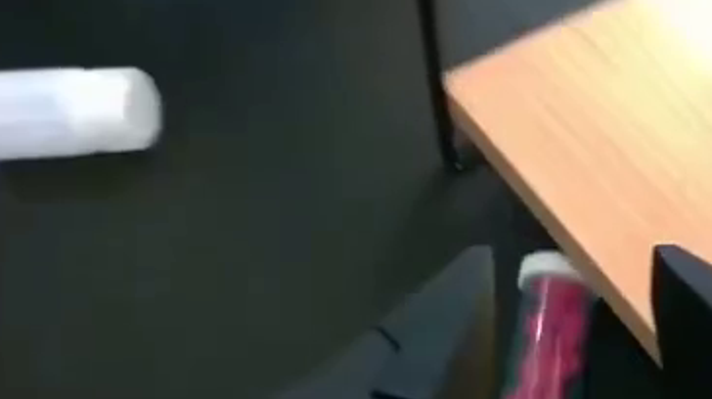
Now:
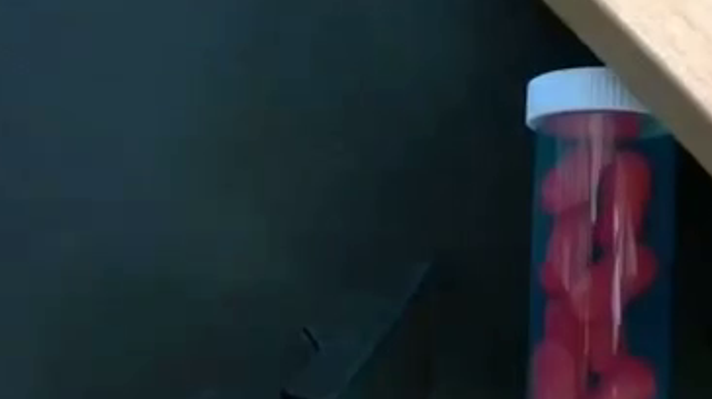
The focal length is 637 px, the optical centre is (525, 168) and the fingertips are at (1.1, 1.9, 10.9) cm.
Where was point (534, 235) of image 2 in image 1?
[515, 345]
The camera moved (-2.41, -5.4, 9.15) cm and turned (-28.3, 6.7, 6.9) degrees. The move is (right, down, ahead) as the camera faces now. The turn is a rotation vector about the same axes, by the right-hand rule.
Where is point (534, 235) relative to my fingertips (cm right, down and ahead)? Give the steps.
Match in image 1: (515, 345)
Lens distortion: small
Corrected for the turn = (515, 345) rotated by (28.3, -6.7, -6.9) degrees = (441, 29)
Disparity in y = 29 - 235 = -206 px
Pixels from centre = 29 - 168 = -139 px
Depth = (focal length × move down - pixels from centre × move ahead) / disparity = (637 × (-5.4) - (-139) × 9.15) / (-206) = (-3439.8 - (-1271.85)) / (-206) = -2167.95 / (-206) = 10.5 cm
Right of the camera = (x - centre x) × depth / focal length = (534 - 525) × 10.5 / 637 = 0.1 cm
Down from the camera = (y - centre y) × depth / focal length = (235 - 168) × 10.5 / 637 = 1.1 cm
From the fingertips = (right, down, depth) - fingertips = (0.1, 1.1, 10.5) - (1.1, 1.9, 10.9) = (-1.0, -0.8, -0.4) cm
Between the fingers? yes
